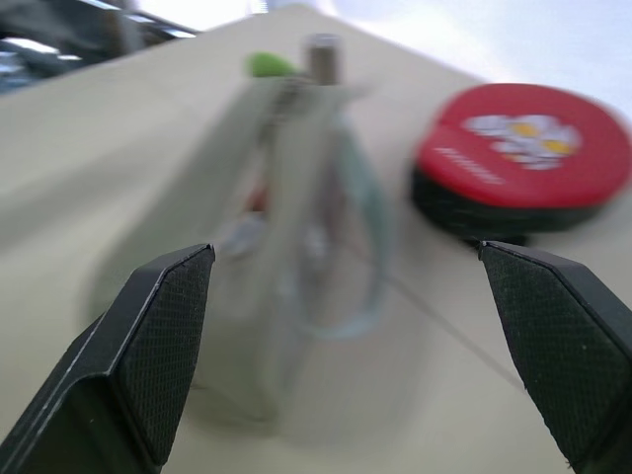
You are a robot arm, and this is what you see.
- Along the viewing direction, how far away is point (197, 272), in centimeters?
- Maybe 9.0 centimeters.
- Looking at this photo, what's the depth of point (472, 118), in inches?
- Estimated at 16.3 inches.
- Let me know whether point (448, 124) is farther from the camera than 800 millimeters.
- no
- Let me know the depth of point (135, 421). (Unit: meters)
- The camera is 0.061 meters from point (135, 421).
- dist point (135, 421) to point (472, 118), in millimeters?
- ~435 millimeters
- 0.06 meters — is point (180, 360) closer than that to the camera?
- no
